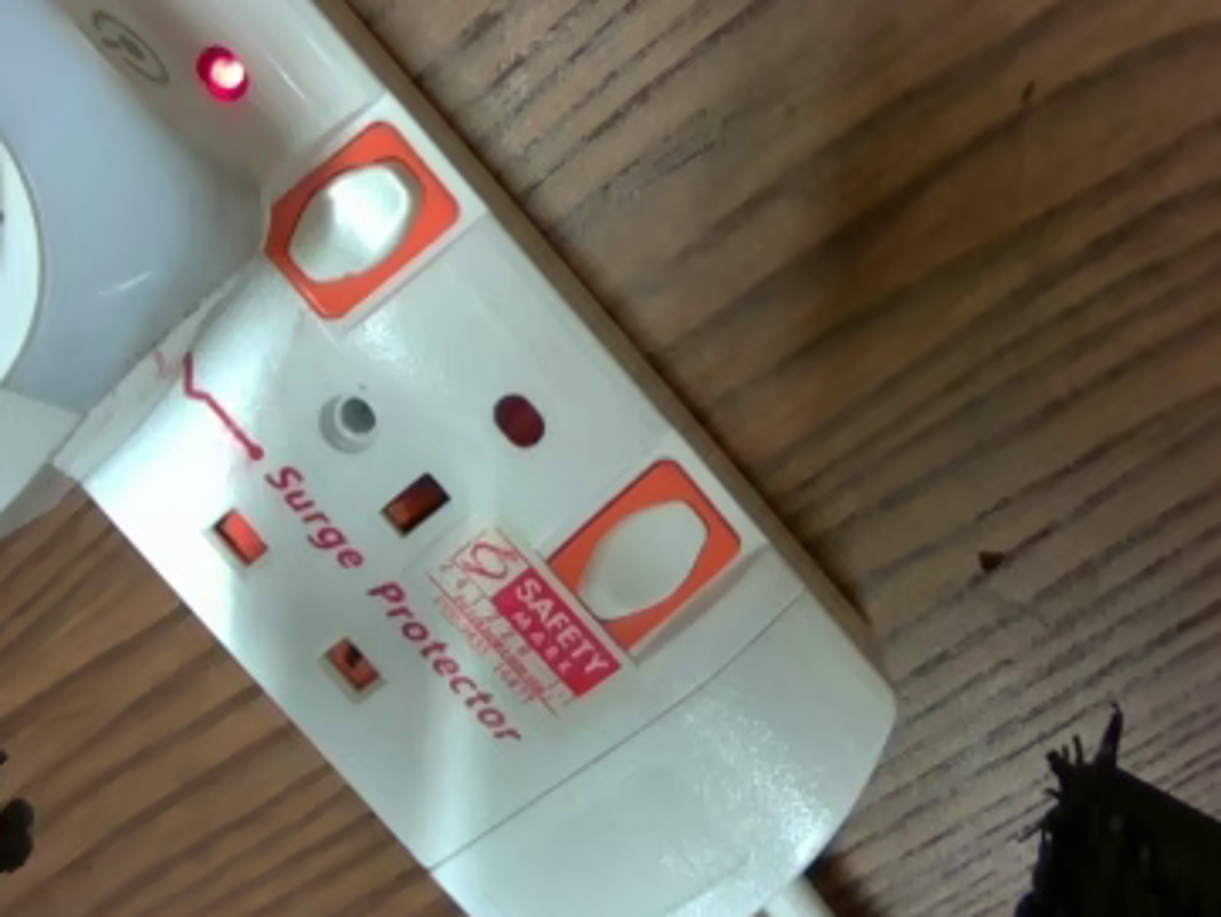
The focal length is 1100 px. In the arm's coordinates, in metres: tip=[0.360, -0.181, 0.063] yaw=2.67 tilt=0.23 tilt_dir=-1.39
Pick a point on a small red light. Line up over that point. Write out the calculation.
Small red light: at (228, 79)
Where the gripper would land: (574, 603)
Offset right in the picture ≈ -0.043 m
Offset up in the picture ≈ 0.064 m
Picture right, in the arm's axes = (cos(yaw), sin(yaw)) = (cos(2.67), sin(2.67)) = (-0.891, 0.454)
Picture up, in the arm's axes = (-sin(yaw), cos(yaw)) = (-0.454, -0.891)
Move = offset right * picture right + offset up * picture up = -0.043 * (-0.891, 0.454) + 0.064 * (-0.454, -0.891) = (0.009, -0.077) m
New position = tip + move = (0.360, -0.181) + (0.009, -0.077) = (0.369, -0.258) m
Distance to move = sqrt(0.009^2 + (-0.077)^2) = 0.078 m
Lined up before the move (within 0.02 m)? 0.078 >= 0.02, so no
